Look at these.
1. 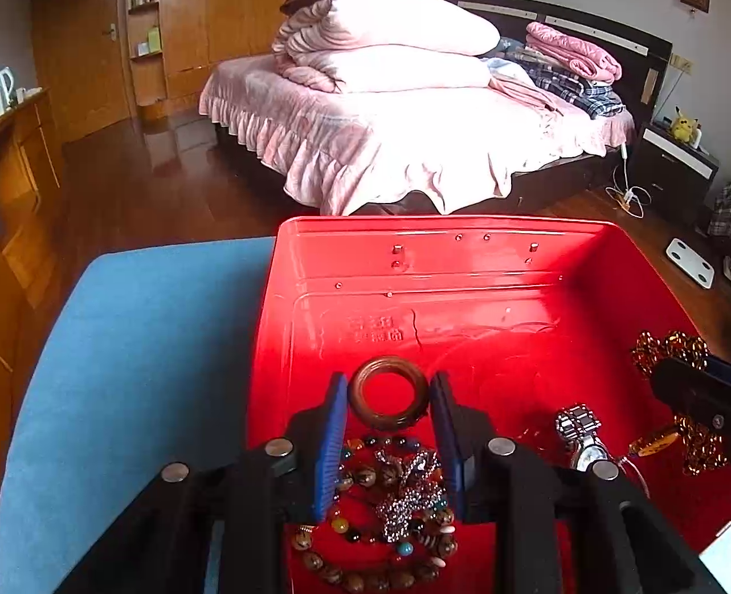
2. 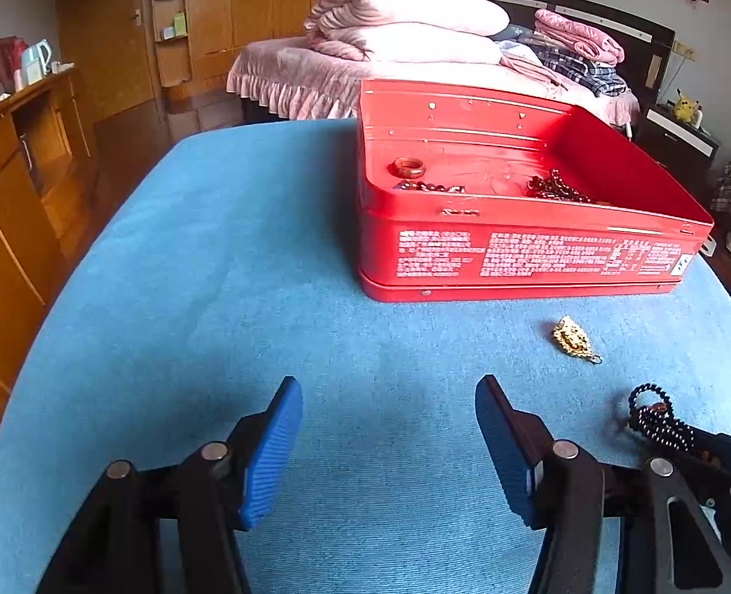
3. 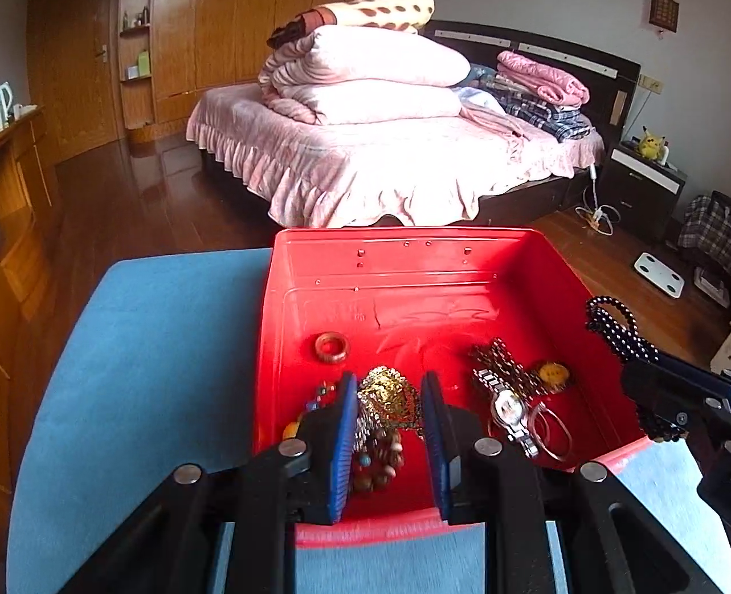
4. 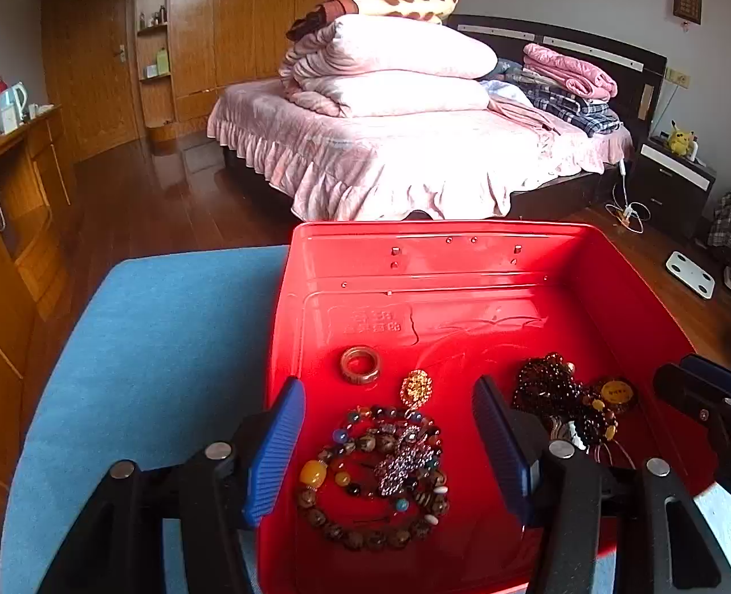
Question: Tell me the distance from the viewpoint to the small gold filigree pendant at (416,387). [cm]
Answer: 20.8 cm

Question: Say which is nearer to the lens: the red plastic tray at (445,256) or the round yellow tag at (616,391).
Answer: the round yellow tag

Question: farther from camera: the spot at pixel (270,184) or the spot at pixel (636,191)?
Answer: the spot at pixel (636,191)

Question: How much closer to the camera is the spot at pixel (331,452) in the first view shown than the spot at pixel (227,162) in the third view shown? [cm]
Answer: 127.7 cm

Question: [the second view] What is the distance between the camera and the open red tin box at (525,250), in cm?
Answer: 16.2 cm

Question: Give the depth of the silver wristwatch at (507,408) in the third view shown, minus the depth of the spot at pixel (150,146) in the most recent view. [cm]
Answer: -235.3 cm

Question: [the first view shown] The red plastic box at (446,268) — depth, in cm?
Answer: 24.1 cm

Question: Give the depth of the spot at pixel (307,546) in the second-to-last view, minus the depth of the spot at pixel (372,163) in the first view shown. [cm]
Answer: -56.7 cm

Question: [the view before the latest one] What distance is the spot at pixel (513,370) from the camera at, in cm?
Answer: 24.6 cm

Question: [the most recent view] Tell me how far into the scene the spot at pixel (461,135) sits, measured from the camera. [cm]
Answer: 89.4 cm

